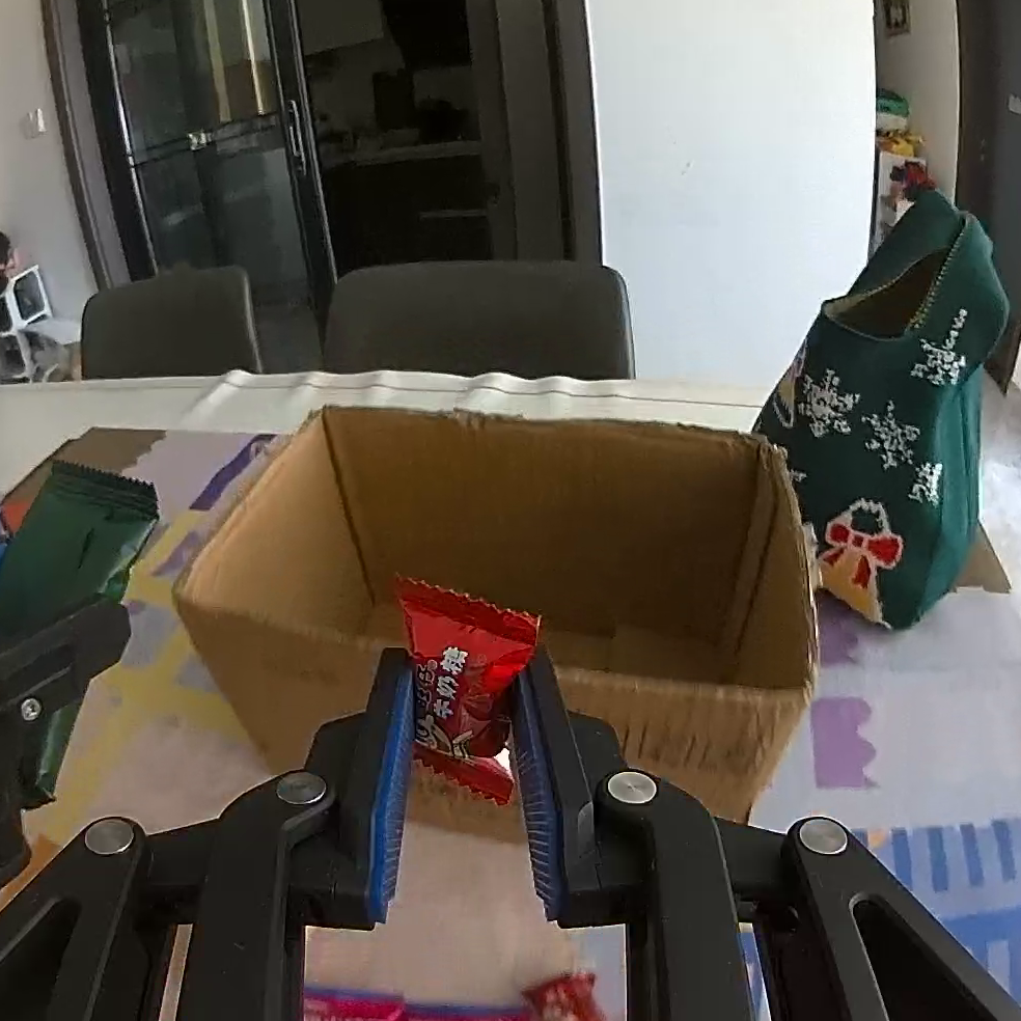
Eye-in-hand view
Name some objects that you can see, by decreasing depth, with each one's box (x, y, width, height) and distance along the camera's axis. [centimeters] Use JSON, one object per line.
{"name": "black chair", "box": [81, 266, 182, 113], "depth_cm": 89.8}
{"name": "black chair", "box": [324, 261, 309, 119], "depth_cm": 69.2}
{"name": "cardboard box", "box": [175, 408, 643, 430], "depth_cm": 32.0}
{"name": "green fabric gift bag", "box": [756, 191, 252, 438], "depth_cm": 29.9}

